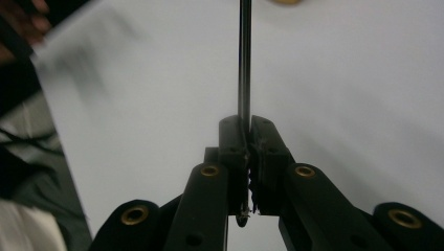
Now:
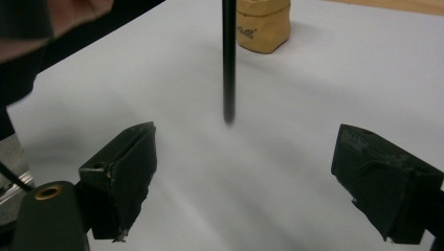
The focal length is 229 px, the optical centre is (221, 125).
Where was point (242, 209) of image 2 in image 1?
hidden
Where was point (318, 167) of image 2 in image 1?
[329, 150]
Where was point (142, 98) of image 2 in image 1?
[154, 61]
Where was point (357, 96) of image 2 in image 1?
[392, 65]
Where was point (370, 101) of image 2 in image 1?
[407, 73]
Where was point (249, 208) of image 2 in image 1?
hidden
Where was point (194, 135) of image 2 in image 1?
[202, 104]
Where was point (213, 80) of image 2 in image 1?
[226, 40]
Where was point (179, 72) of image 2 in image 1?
[192, 30]
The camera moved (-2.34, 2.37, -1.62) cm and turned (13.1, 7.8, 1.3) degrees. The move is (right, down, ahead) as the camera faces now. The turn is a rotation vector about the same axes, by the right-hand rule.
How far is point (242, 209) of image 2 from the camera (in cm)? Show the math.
Match in image 1: hidden, so can't triangulate
Depth ≈ 19.6 cm
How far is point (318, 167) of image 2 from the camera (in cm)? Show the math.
Match in image 1: (329, 150)
Lens distortion: small
With the camera's turn undone = (329, 150) rotated by (-13.1, -7.8, -1.3) degrees = (298, 200)
Disparity in y = 200 - 167 = 33 px
Pixels from centre = 200 - 125 = 75 px
Depth = (focal length · move down - pixels from centre · move ahead) / disparity = (229 · 2.37 - 75 · (-1.62)) / 33 = (542.73 - (-121.5)) / 33 = 664.23 / 33 = 20.1 cm
